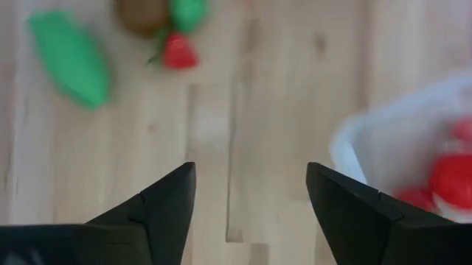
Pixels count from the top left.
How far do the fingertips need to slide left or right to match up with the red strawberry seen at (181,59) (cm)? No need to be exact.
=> Left by 6 centimetres.
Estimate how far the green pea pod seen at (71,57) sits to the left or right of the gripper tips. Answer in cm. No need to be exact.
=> Left by 15 centimetres.
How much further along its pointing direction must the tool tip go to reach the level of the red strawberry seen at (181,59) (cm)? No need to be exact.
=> 14 centimetres.
